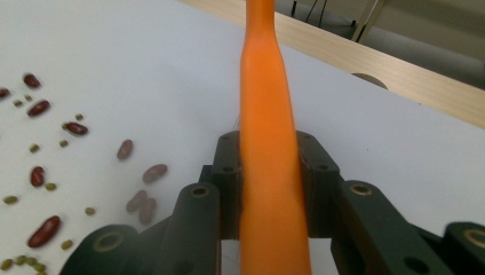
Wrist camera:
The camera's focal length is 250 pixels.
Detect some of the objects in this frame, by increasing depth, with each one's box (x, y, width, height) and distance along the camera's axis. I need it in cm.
red kidney bean: [27, 215, 34, 32]; 13.4 cm
red kidney bean: [138, 198, 19, 27]; 14.7 cm
red kidney bean: [126, 190, 22, 22]; 15.2 cm
red kidney bean: [31, 166, 14, 21]; 15.3 cm
red kidney bean: [143, 164, 25, 19]; 16.3 cm
red kidney bean: [117, 139, 16, 21]; 17.2 cm
red kidney bean: [64, 123, 24, 12]; 17.7 cm
red kidney bean: [27, 100, 23, 17]; 18.9 cm
red kidney bean: [23, 73, 18, 15]; 20.3 cm

